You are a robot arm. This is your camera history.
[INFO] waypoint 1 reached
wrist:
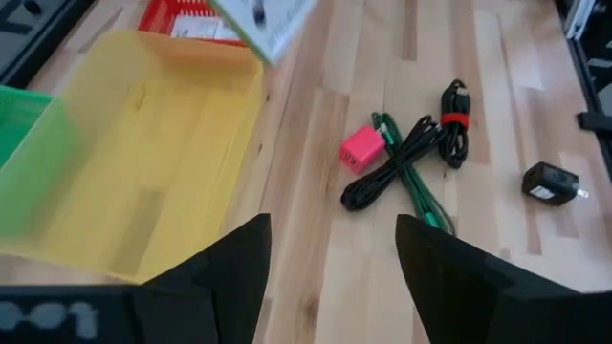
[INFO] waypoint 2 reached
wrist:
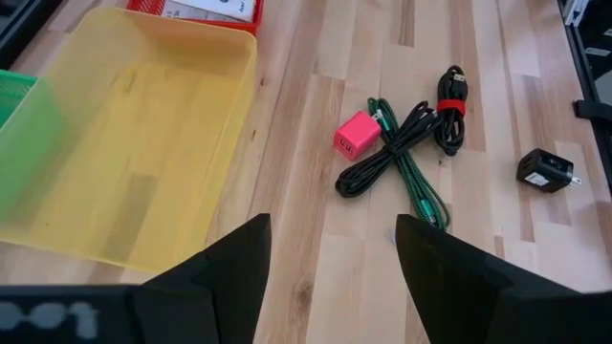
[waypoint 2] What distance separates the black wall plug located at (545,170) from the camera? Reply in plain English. Roughly 325 millimetres from the viewpoint.
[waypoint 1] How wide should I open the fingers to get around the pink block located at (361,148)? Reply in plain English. The pink block located at (361,148): about 50 millimetres.
